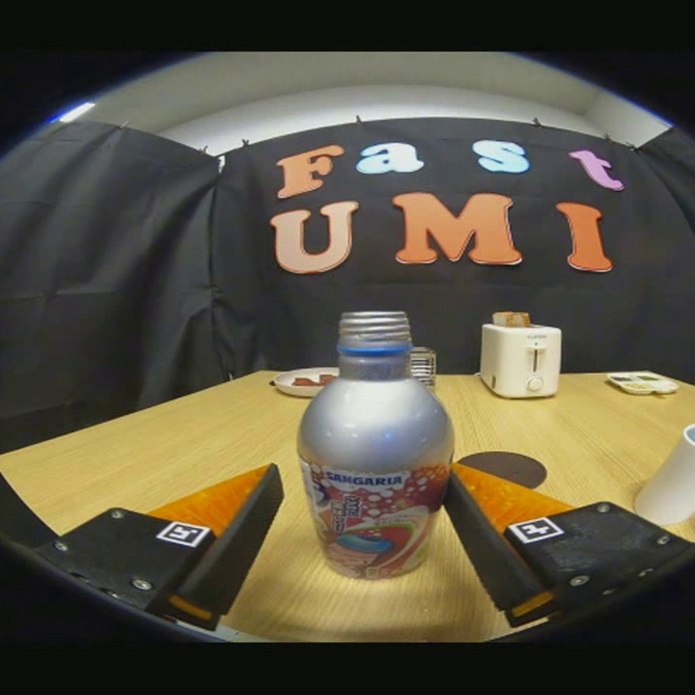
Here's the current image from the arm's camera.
Query: If this photo were flipped top-to-bottom, which side of the bottle at 374,426 would the toaster be on: right or left?
Result: Right
Query: Which of the two gets the larger horizontal pixel coordinate, the toaster or the bottle at 374,426?
Result: The toaster
Query: Towing the toaster and the bottle at 374,426 away from the lens together, is the toaster the trailing one?
Result: No
Query: Rebuilding this photo as paper cutout layers, should the toaster be placed behind the bottle at 374,426?
Result: Yes
